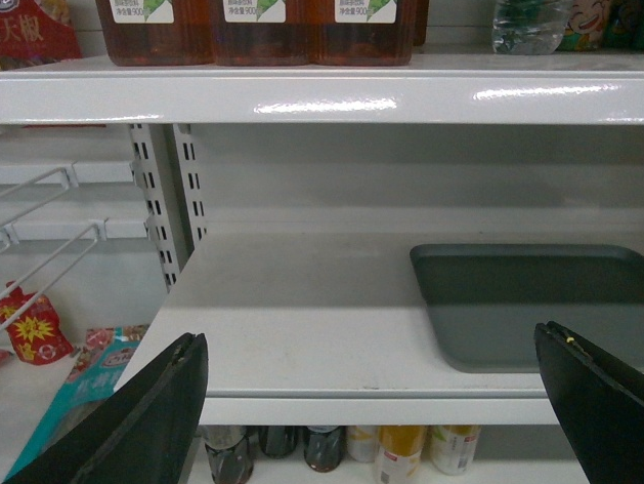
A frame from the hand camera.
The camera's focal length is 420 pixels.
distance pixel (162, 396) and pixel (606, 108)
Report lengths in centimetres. ~28.3cm.
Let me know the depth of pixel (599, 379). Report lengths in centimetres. ~7.8cm.
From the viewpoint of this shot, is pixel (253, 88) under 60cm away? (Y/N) Y.
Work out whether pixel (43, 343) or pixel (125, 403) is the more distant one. Pixel (43, 343).
